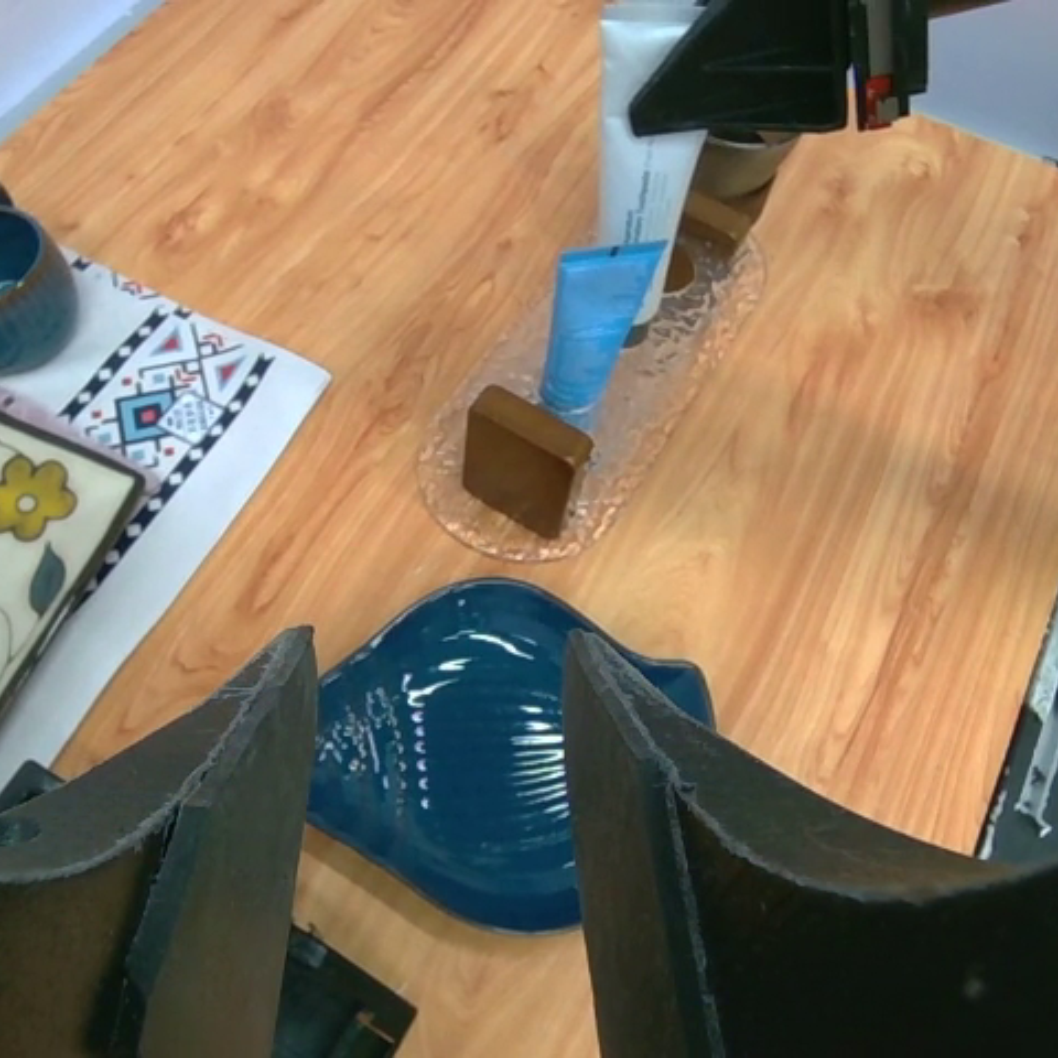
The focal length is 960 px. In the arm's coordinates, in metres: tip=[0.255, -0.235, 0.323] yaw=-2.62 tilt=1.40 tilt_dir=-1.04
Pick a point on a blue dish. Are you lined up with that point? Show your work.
Blue dish: pixel (439, 759)
Spot straight below the gripper: (454, 907)
Gap right in the picture ≈ -0.007 m
Gap up in the picture ≈ 0.065 m
Picture right, in the arm's axes = (cos(yaw), sin(yaw)) = (cos(-2.62), sin(-2.62)) = (-0.867, -0.498)
Picture up, in the arm's axes = (-sin(yaw), cos(yaw)) = (0.498, -0.867)
Move = gap right × picture right + gap up × picture up = -0.007 × (-0.867, -0.498) + 0.065 × (0.498, -0.867) = (0.038, -0.053) m
Target = tip + move = (0.255, -0.235) + (0.038, -0.053) = (0.293, -0.288) m
Distance to move = √(0.038² + (-0.053)²) = 0.065 m
Lined up (within 0.02 m)? 0.065 ≥ 0.02, so no
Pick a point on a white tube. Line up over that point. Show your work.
White tube: pixel (646, 166)
Spot straight below the gripper: (454, 907)
Gap right in the picture ≈ 0.078 m
Gap up in the picture ≈ 0.260 m
Picture right, in the arm's axes = (cos(yaw), sin(yaw)) = (cos(-2.62), sin(-2.62)) = (-0.867, -0.498)
Picture up, in the arm's axes = (-sin(yaw), cos(yaw)) = (0.498, -0.867)
Move = gap right × picture right + gap up × picture up = 0.078 × (-0.867, -0.498) + 0.260 × (0.498, -0.867) = (0.062, -0.264) m
Target = tip + move = (0.255, -0.235) + (0.062, -0.264) = (0.317, -0.499) m
Distance to move = √(0.062² + (-0.264)²) = 0.271 m
Already lined up (within 0.02 m)? 0.271 ≥ 0.02, so no
